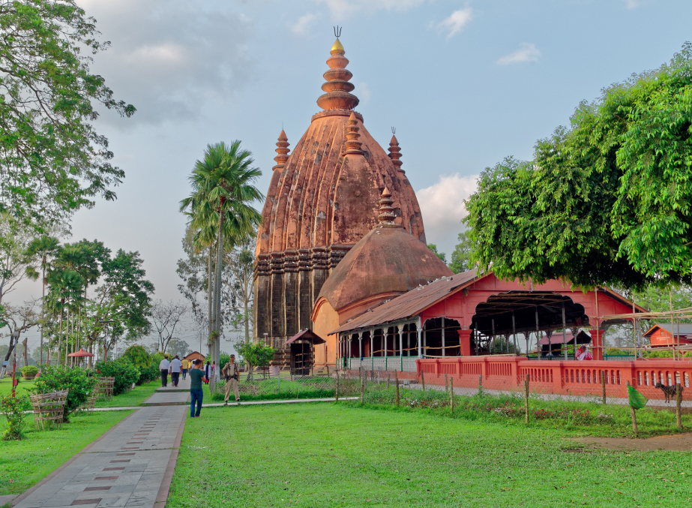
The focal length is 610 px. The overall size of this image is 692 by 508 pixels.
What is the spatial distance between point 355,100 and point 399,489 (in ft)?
174

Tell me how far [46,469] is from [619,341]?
65444 millimetres

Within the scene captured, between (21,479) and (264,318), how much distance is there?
43783 mm

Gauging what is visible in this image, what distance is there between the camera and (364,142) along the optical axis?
53.8m

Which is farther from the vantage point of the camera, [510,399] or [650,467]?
[510,399]

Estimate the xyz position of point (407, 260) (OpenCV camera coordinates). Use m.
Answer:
(3.96, 0.39, 39.25)

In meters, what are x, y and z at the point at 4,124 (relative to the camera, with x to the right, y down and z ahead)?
(-5.24, -1.99, 9.36)

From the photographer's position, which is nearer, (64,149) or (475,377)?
(64,149)

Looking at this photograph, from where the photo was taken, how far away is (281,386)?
23.8m

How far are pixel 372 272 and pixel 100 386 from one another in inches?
764

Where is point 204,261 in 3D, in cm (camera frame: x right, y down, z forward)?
(-1468, 78, 6312)

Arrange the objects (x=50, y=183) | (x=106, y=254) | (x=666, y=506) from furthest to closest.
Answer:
1. (x=106, y=254)
2. (x=50, y=183)
3. (x=666, y=506)

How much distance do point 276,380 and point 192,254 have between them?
39.9 m

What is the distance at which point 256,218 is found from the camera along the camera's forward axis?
30141mm

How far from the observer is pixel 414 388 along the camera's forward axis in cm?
1956

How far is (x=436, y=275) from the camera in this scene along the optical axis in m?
39.2

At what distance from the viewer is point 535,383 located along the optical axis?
572 inches

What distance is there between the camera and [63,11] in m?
10.4

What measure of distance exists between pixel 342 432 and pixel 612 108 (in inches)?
315

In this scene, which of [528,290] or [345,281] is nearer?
[528,290]

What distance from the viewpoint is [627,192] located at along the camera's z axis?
36.0 feet

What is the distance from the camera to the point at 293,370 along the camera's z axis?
36.3 m

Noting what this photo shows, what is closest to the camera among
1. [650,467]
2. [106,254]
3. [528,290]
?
[650,467]
